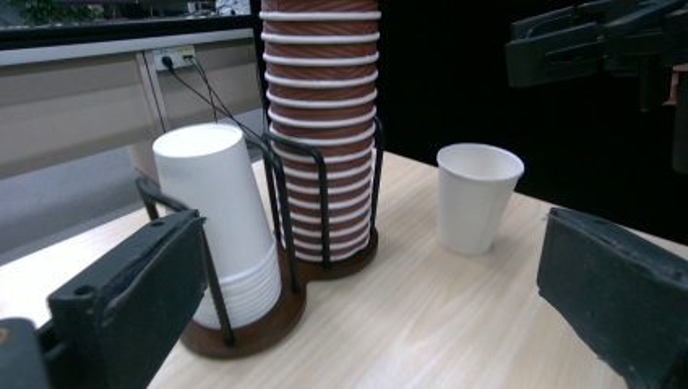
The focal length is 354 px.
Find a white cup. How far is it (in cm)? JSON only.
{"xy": [477, 196], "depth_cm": 29.9}
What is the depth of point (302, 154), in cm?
26.8
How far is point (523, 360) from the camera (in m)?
0.25
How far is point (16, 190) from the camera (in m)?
1.83
